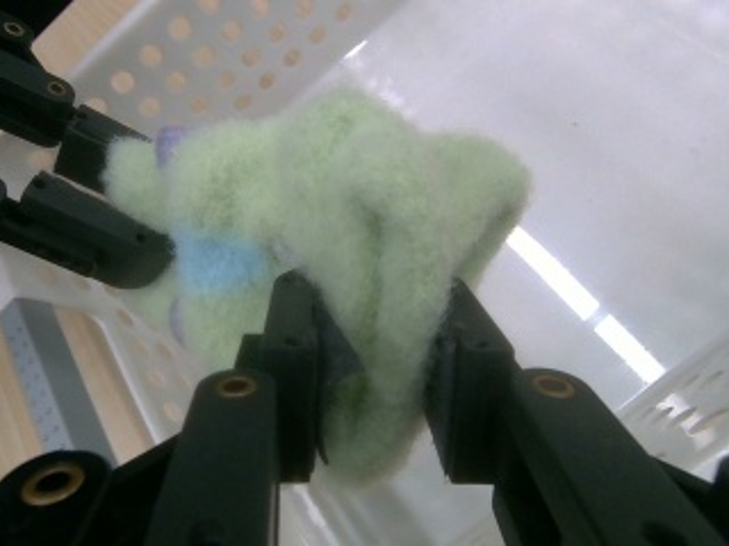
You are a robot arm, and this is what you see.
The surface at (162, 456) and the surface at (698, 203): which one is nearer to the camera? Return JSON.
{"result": "surface at (162, 456)"}
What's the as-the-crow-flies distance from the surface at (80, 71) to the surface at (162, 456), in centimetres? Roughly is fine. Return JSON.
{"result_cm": 17}
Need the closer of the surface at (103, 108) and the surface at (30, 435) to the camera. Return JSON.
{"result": "surface at (103, 108)"}
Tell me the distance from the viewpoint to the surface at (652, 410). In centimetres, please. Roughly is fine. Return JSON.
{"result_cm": 17}
